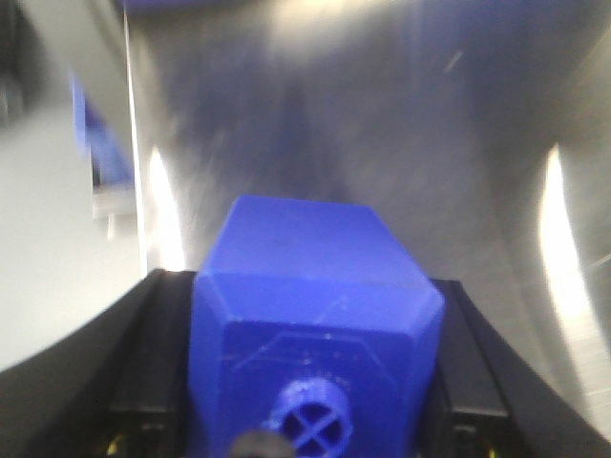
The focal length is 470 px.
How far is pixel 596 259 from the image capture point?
11.84 inches

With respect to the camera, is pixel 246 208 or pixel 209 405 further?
pixel 246 208

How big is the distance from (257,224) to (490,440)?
6.2 cm

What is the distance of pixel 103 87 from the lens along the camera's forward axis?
444 millimetres

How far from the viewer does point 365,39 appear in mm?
370

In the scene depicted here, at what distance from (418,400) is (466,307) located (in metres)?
0.027

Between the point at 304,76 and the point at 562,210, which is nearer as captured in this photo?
the point at 562,210

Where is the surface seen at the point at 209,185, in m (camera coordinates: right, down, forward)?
(-0.057, -0.014, 0.321)

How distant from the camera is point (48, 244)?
1.089 metres

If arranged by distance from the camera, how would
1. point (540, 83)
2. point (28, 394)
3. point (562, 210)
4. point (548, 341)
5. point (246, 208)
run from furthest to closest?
point (540, 83)
point (562, 210)
point (548, 341)
point (246, 208)
point (28, 394)

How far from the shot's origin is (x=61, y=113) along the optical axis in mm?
1236

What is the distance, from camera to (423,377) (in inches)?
3.12

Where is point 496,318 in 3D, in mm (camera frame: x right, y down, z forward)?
(122, 67, 285)

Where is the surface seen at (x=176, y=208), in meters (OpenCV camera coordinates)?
(-0.079, 0.001, 0.317)

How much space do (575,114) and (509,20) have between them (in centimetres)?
9.4

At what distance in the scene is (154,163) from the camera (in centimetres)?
32.8

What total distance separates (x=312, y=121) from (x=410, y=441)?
279 millimetres

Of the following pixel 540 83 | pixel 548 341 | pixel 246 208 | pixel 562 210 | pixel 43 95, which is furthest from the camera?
pixel 43 95

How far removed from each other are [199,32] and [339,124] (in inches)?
5.37

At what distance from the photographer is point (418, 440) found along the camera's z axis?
0.271 feet

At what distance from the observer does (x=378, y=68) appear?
0.360m

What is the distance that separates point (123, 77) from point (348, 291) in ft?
1.368

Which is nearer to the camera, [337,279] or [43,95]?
[337,279]
